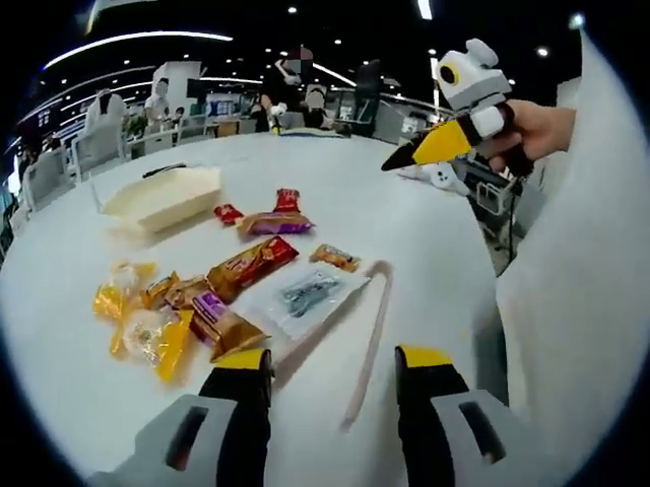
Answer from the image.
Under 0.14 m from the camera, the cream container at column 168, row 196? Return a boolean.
False
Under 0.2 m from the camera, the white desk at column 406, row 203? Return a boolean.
False
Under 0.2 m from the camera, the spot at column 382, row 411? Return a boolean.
True
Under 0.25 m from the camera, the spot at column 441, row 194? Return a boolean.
False
